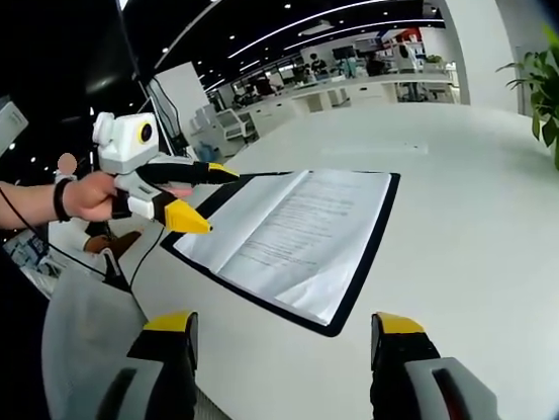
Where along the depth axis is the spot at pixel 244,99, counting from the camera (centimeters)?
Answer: 472.6 cm
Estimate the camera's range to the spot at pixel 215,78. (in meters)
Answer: 4.656 m
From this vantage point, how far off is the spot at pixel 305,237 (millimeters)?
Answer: 300 mm
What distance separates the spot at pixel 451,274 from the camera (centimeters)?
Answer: 17.2 cm
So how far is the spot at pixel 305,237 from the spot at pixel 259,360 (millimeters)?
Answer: 177 mm
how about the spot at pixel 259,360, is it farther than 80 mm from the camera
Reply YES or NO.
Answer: YES
